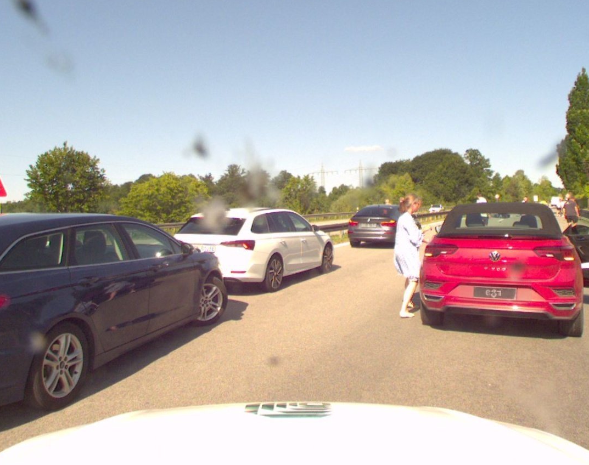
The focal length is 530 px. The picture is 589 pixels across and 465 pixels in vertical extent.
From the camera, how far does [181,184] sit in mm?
47162

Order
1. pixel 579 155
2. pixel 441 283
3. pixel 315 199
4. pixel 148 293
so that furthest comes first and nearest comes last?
pixel 315 199, pixel 579 155, pixel 441 283, pixel 148 293

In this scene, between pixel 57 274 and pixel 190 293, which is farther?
pixel 190 293

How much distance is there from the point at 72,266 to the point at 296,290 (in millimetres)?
5484

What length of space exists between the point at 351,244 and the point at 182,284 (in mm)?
12749

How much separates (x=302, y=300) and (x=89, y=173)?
114 feet

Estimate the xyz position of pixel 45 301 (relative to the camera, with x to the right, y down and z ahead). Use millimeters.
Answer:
(-1844, 502, 3921)

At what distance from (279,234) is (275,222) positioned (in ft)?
0.90

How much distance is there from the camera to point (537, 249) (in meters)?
5.82

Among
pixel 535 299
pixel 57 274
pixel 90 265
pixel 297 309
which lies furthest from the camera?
pixel 297 309

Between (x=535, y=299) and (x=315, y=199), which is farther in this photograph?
(x=315, y=199)

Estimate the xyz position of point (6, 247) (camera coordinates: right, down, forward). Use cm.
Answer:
(-214, 10, 390)

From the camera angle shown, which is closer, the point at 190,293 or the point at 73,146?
the point at 190,293

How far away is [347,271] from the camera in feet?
39.6

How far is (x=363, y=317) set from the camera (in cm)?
721

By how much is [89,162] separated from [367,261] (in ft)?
100

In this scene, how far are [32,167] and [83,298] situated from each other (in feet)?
119

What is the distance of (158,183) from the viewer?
156 ft

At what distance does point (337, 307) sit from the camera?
7.75 meters

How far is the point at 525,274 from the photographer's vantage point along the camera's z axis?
19.2 ft

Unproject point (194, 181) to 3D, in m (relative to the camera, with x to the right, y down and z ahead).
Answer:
(-9.14, -4.65, 48.00)

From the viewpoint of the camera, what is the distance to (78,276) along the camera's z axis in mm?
4313

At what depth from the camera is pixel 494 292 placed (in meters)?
5.98
